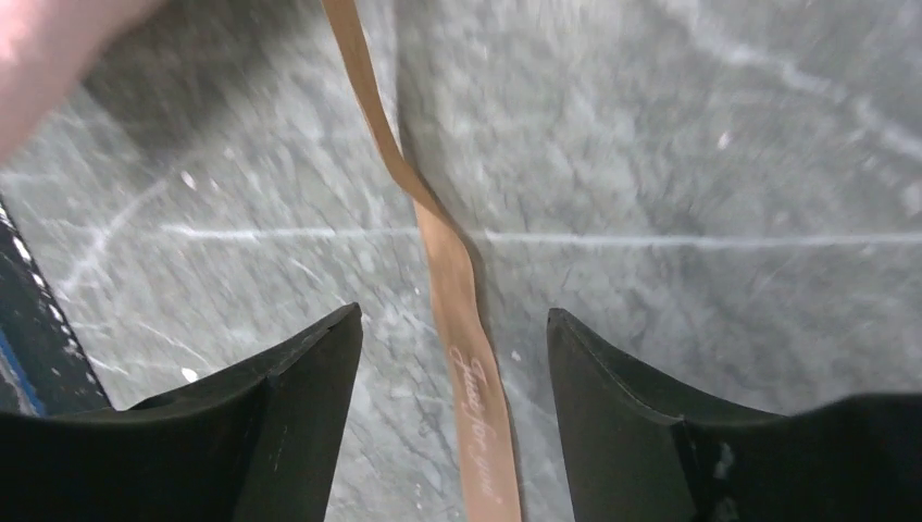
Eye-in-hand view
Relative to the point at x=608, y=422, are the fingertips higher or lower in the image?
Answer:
higher
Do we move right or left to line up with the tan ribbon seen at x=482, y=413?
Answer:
right
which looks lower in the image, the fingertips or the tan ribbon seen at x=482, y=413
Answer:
the tan ribbon seen at x=482, y=413
